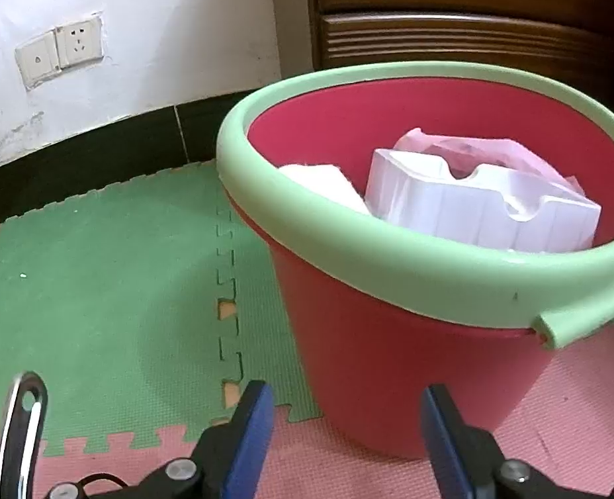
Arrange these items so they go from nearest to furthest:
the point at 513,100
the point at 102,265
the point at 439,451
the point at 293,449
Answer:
the point at 439,451 < the point at 513,100 < the point at 293,449 < the point at 102,265

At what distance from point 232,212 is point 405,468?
437 millimetres

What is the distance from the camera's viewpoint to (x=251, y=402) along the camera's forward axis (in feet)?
0.339

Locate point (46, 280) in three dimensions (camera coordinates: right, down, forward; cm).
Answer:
(-40.9, 3.8, 54.0)

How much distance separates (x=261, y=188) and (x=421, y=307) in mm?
73

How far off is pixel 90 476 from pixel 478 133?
18.38 inches

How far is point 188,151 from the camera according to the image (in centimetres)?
74.7

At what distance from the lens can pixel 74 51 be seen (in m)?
0.577

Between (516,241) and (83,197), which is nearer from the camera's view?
(516,241)

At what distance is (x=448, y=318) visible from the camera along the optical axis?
0.424 ft

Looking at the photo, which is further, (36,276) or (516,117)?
(36,276)

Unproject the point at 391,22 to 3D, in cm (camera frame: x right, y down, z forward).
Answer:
(7.3, -21.4, 33.0)

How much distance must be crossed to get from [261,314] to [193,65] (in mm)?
474

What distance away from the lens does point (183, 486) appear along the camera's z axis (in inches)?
2.73

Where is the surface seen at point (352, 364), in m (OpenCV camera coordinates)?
(0.024, 0.062, 0.210)

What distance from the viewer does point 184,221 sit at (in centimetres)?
60.2

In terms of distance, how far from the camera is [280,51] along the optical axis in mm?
632

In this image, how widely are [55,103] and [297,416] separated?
0.695 m

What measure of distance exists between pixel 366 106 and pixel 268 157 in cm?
10.4

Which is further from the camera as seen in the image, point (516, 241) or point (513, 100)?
point (513, 100)

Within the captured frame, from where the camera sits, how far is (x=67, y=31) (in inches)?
21.67

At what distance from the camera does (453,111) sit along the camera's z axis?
0.991 feet

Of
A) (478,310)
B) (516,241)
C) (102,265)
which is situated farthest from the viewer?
(102,265)
